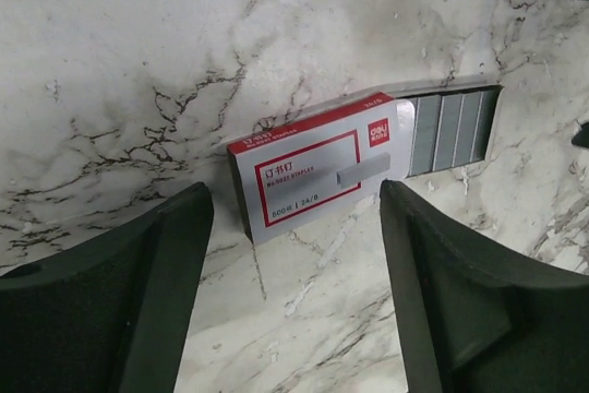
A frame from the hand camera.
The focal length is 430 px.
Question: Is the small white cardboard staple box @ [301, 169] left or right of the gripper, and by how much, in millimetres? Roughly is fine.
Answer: Right by 2 millimeters.

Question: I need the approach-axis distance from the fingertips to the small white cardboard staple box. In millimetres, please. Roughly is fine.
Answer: About 10 millimeters.

